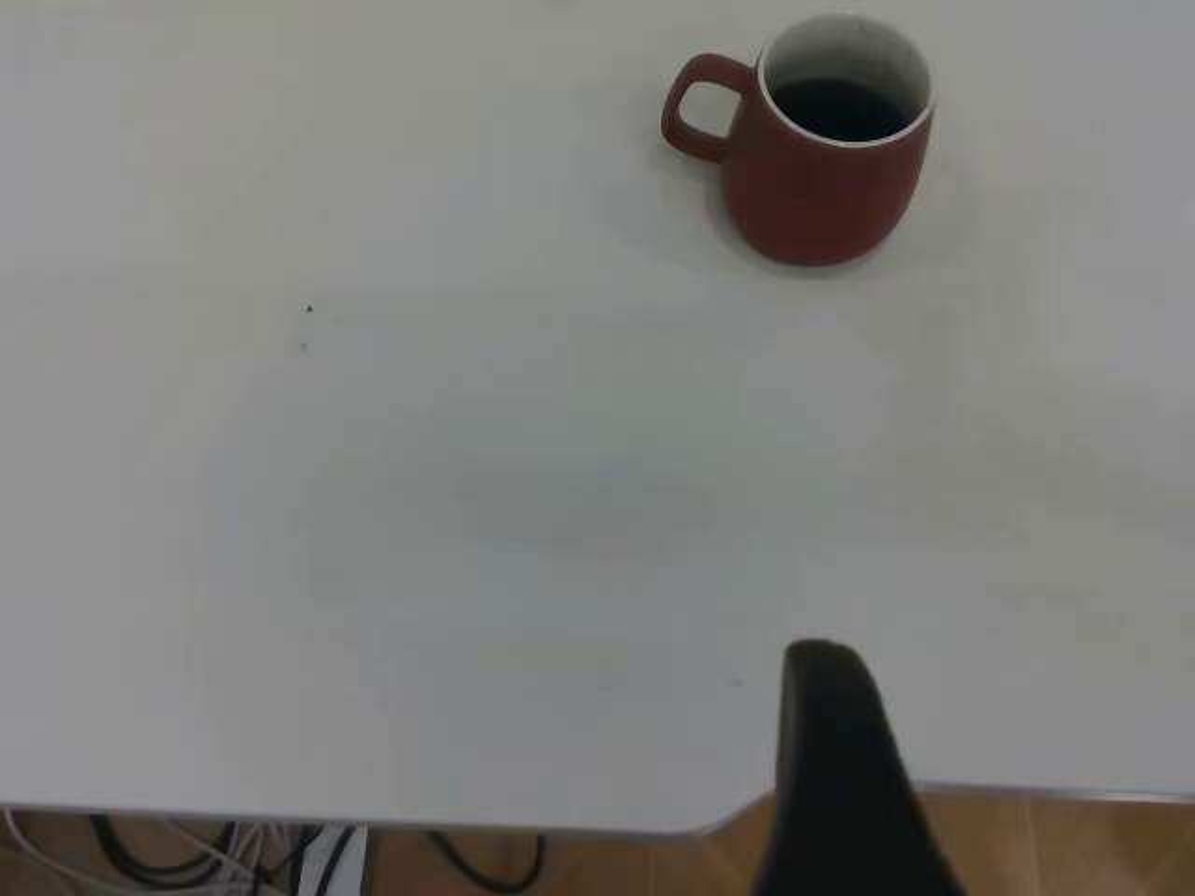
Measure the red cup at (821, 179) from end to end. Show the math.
Physical size ≈ 10.8 cm
Opposite edges: (775, 38), (848, 260)
Size in the image = √((848 − 775)² + (260 − 38)²) = 234 px
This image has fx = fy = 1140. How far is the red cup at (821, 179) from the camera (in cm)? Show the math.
Distance from the camera = focal length × physical size ÷ size in the image = 1140 × 10.8 ÷ 234 = 52.6 cm
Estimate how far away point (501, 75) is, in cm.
62.1
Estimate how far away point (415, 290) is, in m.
0.56
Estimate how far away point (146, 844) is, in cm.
125.5
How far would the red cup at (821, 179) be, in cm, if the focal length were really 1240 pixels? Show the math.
Distance from the camera = focal length × physical size ÷ size in the image = 1240 × 10.8 ÷ 234 = 57.2 cm
